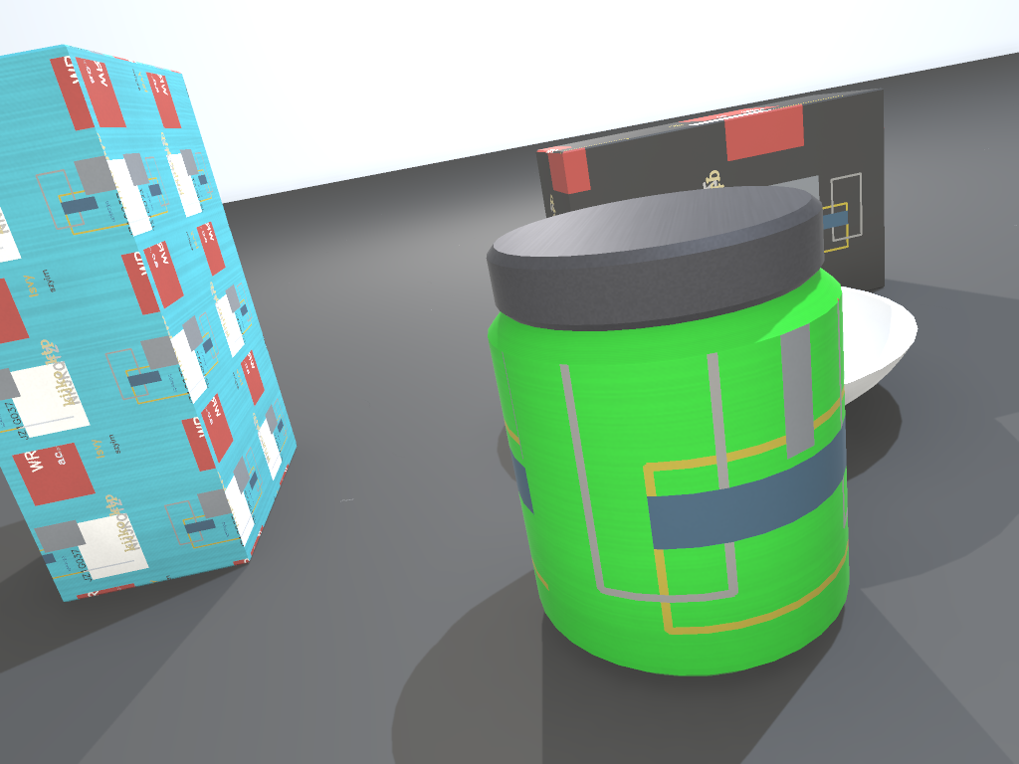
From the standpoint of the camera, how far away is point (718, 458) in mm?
140

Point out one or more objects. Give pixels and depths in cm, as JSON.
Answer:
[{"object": "jar", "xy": [678, 424], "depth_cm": 13.7}]

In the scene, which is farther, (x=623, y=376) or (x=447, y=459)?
(x=447, y=459)

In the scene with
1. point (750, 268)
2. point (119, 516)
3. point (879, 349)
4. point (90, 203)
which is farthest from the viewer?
point (879, 349)

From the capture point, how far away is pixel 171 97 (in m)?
0.27

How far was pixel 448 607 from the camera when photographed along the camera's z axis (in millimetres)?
206

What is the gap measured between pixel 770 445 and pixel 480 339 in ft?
1.05

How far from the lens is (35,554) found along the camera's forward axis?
0.933ft

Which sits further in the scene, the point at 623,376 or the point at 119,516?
the point at 119,516

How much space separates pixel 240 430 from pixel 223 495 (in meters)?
0.03

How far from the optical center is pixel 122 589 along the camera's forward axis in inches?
9.71

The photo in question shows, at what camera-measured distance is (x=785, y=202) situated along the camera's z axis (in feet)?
0.49

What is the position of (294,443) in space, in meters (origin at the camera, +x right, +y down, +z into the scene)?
(-0.099, 0.028, 0.335)

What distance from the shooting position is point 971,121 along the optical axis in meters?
1.03

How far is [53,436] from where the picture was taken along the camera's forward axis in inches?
8.92

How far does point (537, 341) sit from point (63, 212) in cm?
14.9

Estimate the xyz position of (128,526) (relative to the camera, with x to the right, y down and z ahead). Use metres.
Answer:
(-0.125, 0.047, 0.239)

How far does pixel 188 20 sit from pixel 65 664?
3.16 metres
